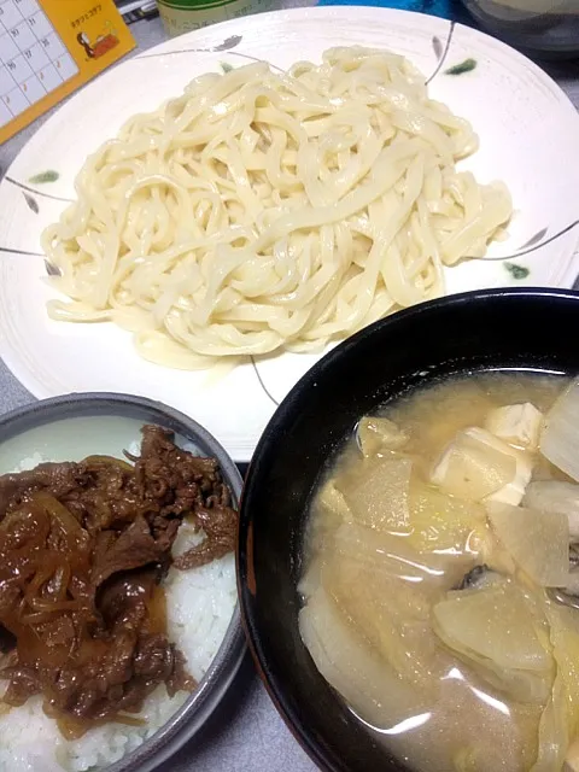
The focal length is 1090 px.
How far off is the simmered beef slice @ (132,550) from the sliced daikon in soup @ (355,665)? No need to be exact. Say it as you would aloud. Nine centimetres
